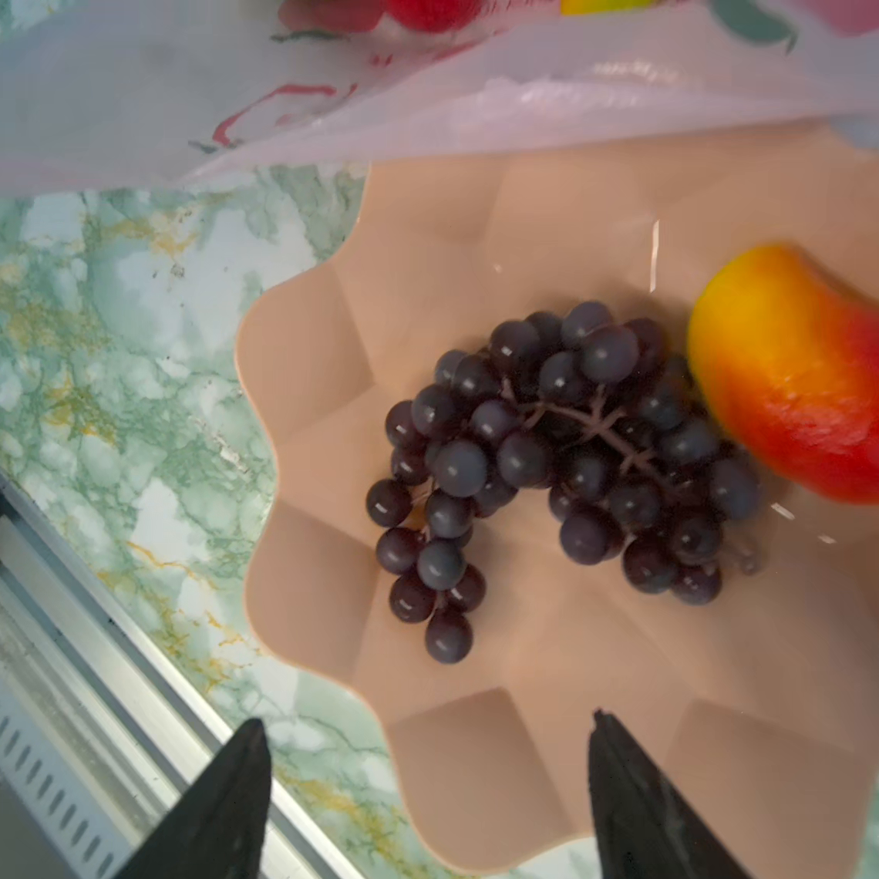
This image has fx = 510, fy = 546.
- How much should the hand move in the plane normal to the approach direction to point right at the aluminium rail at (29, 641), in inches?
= 9.1 to the left and 5.6 down
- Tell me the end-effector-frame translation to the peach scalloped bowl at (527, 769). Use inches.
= 1.5 to the right, 3.5 down and 2.1 forward
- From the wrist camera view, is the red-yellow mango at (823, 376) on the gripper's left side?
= no
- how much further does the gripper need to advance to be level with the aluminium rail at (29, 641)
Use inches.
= 6.5
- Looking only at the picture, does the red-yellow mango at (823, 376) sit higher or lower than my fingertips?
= higher
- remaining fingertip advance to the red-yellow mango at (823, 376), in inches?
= 2.7
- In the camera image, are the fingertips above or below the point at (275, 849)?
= above
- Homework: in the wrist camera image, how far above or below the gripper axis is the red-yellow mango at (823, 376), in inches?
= 1.6 up
